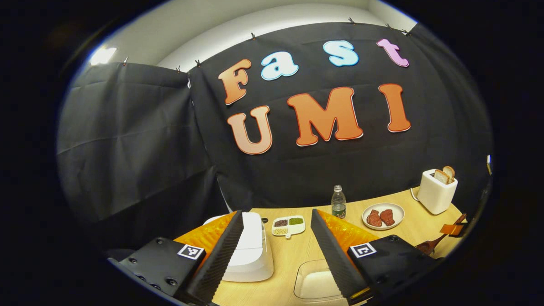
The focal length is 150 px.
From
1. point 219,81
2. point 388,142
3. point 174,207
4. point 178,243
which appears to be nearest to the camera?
point 178,243

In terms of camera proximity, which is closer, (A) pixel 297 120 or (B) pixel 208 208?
(A) pixel 297 120

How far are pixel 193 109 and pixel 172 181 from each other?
68.7cm

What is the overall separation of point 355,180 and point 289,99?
61.3 cm

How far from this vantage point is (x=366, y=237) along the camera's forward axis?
7.4 cm

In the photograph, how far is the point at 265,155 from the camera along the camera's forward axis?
2.958 feet

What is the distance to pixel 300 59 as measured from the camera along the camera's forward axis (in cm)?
65.7

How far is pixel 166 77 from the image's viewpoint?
0.77 metres

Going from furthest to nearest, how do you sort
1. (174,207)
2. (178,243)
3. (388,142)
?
(174,207) > (388,142) > (178,243)

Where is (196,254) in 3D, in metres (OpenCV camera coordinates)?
(-0.044, 0.066, 0.056)

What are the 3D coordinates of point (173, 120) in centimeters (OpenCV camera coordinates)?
(-68.6, -25.5, 83.1)

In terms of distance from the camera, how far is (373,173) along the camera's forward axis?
0.64 m

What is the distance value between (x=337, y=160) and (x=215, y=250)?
749mm

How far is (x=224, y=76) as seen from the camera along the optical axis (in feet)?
2.90

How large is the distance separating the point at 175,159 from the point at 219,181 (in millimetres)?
457

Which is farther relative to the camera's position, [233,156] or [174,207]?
[233,156]

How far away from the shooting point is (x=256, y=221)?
18.84 inches

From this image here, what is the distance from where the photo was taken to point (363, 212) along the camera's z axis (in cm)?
54.1

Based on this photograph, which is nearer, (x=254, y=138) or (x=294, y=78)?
(x=294, y=78)

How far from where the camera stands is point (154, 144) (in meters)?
0.65

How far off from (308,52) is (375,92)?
1.447ft

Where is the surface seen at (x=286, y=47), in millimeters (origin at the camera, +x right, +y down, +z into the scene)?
(82, -730, 669)

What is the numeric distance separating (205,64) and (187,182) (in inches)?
43.71
